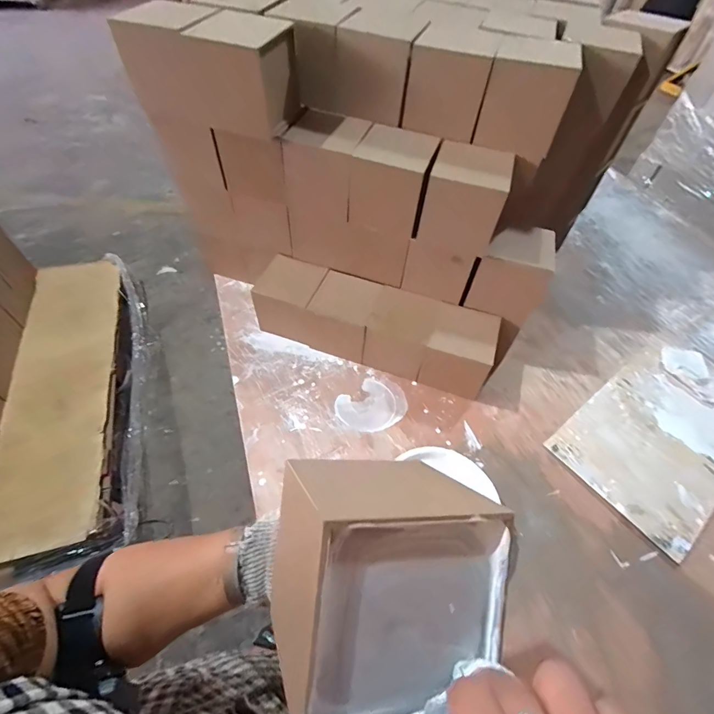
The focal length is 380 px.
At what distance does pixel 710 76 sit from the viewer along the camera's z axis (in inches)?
59.10

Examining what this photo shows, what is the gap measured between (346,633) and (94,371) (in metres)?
1.617

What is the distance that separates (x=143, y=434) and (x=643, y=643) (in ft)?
4.782

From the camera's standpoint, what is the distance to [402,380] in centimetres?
71.5

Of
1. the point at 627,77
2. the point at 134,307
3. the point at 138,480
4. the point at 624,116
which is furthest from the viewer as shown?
the point at 134,307

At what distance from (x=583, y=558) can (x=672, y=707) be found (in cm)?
16.7

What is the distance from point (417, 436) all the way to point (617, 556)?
0.330m

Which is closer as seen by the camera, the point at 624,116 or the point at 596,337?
the point at 624,116

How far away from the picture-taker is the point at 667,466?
63.1cm

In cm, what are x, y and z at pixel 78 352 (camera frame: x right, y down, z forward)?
(-109.4, -1.8, 151.0)

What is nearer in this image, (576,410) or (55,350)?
(576,410)

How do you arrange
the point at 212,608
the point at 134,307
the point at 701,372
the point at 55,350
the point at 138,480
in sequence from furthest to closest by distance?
the point at 134,307, the point at 55,350, the point at 138,480, the point at 701,372, the point at 212,608

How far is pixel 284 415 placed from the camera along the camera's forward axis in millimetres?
663

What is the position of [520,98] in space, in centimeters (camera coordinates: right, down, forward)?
(22.6, -35.7, 53.0)

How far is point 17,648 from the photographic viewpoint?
23.1 centimetres

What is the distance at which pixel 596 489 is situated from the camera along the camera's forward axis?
0.605 meters

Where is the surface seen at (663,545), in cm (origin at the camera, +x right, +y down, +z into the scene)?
(44.5, 27.4, 55.8)

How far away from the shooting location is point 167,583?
285 mm

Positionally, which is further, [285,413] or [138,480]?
[138,480]

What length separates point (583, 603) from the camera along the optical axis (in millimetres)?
517

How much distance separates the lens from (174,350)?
1665mm

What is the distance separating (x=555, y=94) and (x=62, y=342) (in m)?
1.756

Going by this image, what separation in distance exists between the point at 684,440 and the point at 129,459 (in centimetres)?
152.4
